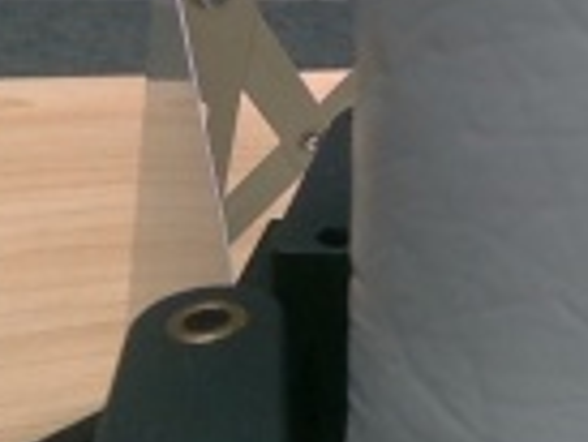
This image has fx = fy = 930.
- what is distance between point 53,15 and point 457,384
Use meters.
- 1.340 m.
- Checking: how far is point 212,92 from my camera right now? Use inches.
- 9.5 in.
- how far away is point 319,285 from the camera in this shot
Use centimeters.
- 8.6 cm.
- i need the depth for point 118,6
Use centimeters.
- 135.9 cm.
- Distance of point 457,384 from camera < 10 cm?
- Yep.
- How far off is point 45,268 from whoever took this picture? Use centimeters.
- 34.8 cm.
